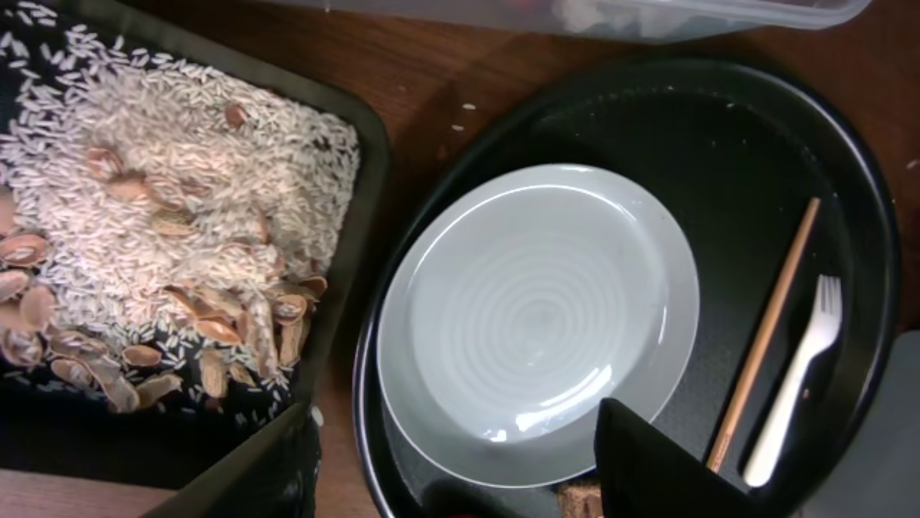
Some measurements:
(1) How far am I from the fork near (822, 330), measured at the fingertips? Write numbers in words.
Solution: Thirteen inches
(2) How far am I from the plate near (541, 311), measured at the fingertips? Write numbers in words.
Solution: Seven inches
